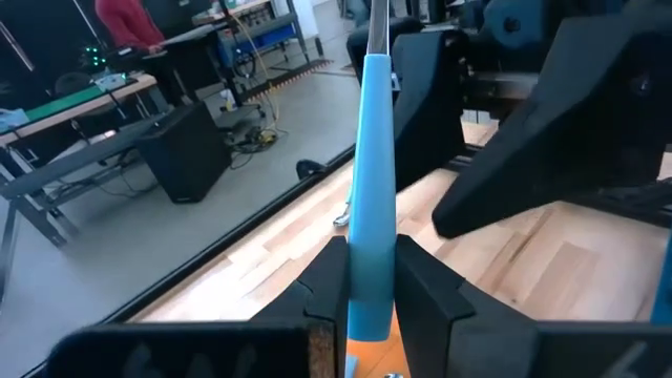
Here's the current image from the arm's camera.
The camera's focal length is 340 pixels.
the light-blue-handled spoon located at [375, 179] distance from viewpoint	10.5 cm.
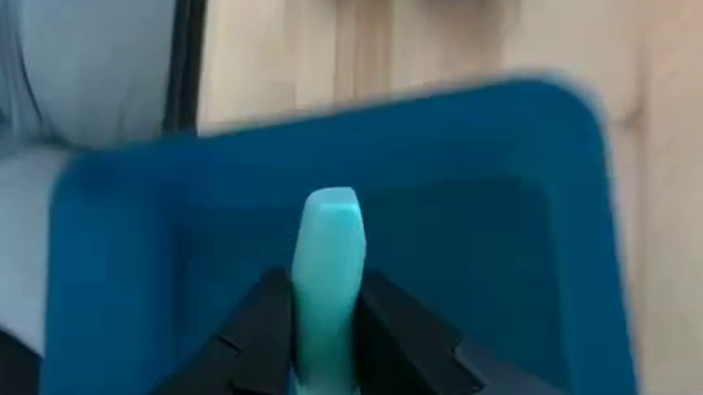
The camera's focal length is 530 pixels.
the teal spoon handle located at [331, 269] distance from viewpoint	9.2 cm.
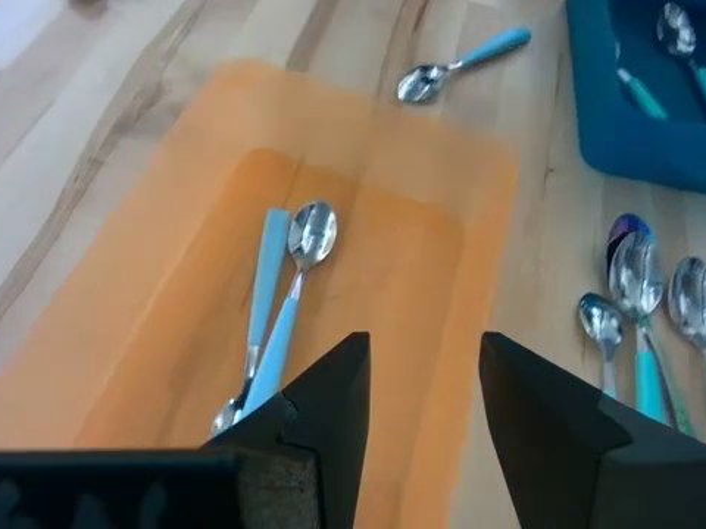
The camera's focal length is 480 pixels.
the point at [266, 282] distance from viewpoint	28.5 cm.
